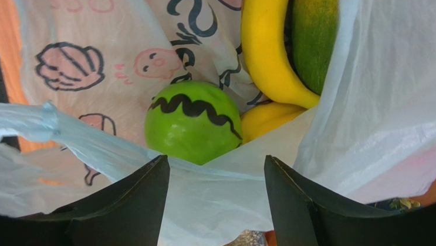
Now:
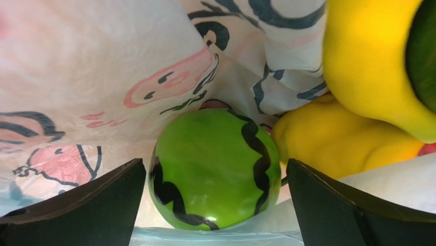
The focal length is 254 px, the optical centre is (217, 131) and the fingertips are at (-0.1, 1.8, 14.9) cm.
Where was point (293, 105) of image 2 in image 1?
[244, 111]
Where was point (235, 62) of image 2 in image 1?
[201, 74]
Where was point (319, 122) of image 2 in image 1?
[262, 112]
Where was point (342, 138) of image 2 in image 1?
[275, 118]
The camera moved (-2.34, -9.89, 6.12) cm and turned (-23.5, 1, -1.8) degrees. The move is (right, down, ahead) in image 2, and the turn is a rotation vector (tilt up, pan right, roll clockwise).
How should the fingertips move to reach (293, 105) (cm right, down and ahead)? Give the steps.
Same point in image 1: (244, 111)
Lens distortion: small
Without the rotation = (244, 111) rotated by (23.5, -1, 1.8) degrees = (245, -3)
Disparity in y = -3 - 105 = -108 px
Pixels from centre = -3 - 131 = -134 px
Depth = (focal length × move down - pixels from centre × move ahead) / disparity = (254 × (-9.89) - (-134) × 6.12) / (-108) = (-2512.06 - (-820.08)) / (-108) = -1691.98 / (-108) = 15.7 cm
Right of the camera = (x - centre x) × depth / focal length = (293 - 217) × 15.7 / 254 = 4.7 cm
Down from the camera = (y - centre y) × depth / focal length = (105 - 131) × 15.7 / 254 = -1.6 cm
From the fingertips = (right, down, depth) - fingertips = (4.7, -1.6, 15.7) - (-0.1, 1.8, 14.9) = (4.8, -3.4, 0.8) cm
Between the fingers? no
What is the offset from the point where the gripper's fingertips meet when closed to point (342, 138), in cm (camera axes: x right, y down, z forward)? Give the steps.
Same point in image 1: (275, 118)
Lens distortion: small
Without the rotation = (275, 118) rotated by (23.5, -1, 1.8) degrees = (279, 7)
Disparity in y = 7 - 138 = -131 px
Pixels from centre = 7 - 131 = -124 px
Depth = (focal length × move down - pixels from centre × move ahead) / disparity = (254 × (-9.89) - (-124) × 6.12) / (-131) = (-2512.06 - (-758.88)) / (-131) = -1753.18 / (-131) = 13.4 cm
Right of the camera = (x - centre x) × depth / focal length = (342 - 217) × 13.4 / 254 = 6.6 cm
Down from the camera = (y - centre y) × depth / focal length = (138 - 131) × 13.4 / 254 = 0.4 cm
From the fingertips = (right, down, depth) - fingertips = (6.6, 0.4, 13.4) - (-0.1, 1.8, 14.9) = (6.7, -1.4, -1.5) cm
Between the fingers? no
